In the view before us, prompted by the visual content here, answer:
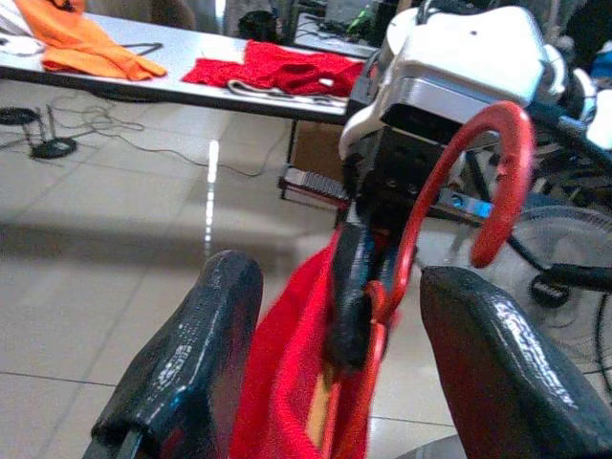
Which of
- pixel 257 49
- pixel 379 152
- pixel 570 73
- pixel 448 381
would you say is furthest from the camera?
pixel 257 49

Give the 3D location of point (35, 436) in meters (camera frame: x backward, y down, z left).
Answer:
(-0.816, 0.435, 0.571)

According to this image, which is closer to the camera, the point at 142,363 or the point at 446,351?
the point at 142,363

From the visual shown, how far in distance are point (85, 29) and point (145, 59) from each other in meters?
0.185

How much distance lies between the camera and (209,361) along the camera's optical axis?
0.062 metres

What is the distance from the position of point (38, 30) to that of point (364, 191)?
0.962 m

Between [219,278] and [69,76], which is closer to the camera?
[219,278]

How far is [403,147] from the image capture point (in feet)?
0.513

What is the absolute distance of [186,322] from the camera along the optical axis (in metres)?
0.067

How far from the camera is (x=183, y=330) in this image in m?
0.065

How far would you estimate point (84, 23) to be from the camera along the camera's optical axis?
2.754ft

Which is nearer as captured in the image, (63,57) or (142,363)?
(142,363)

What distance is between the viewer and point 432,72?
4.95 inches

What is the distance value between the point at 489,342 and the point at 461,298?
0.041 feet

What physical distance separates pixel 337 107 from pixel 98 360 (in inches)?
33.14

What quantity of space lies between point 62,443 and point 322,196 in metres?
0.933

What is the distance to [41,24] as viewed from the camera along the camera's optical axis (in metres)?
0.808

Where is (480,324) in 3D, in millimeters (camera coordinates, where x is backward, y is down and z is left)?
(-70, 17, -32)

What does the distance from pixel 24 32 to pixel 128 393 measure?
1.049 m

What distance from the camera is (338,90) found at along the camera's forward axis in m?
0.866

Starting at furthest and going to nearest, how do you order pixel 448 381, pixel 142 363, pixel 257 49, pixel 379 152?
pixel 257 49 > pixel 379 152 > pixel 448 381 > pixel 142 363

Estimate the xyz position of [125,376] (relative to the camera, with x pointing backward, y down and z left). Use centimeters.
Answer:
(-6.2, 2.3, 2.9)

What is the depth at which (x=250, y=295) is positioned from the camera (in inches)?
3.55
